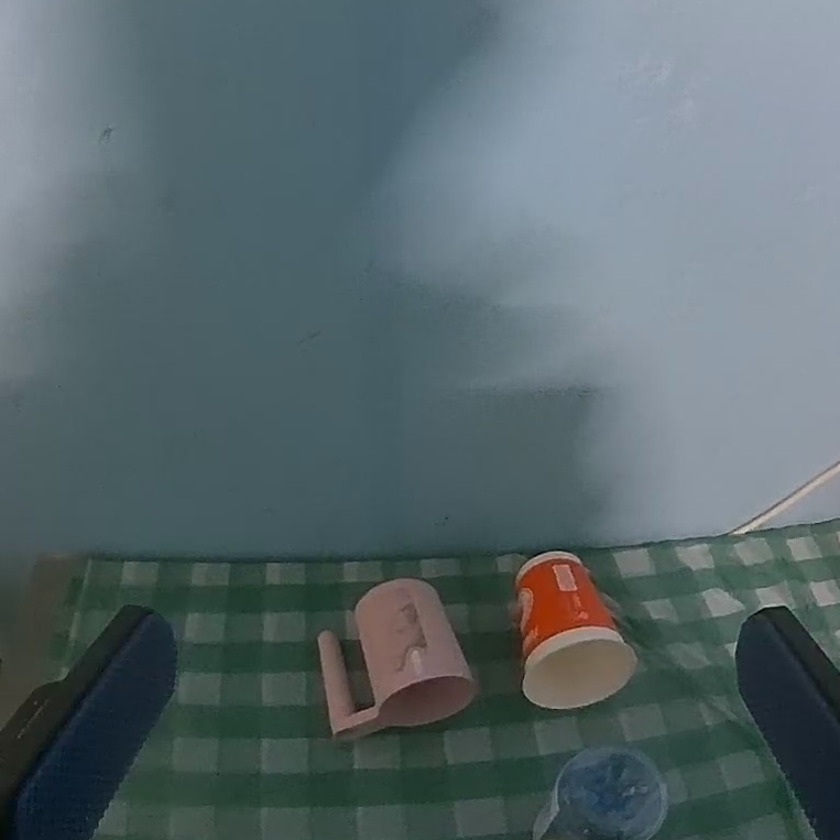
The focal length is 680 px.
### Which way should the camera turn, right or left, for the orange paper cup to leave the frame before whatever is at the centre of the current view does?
left

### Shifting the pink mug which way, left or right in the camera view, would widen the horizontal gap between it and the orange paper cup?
left

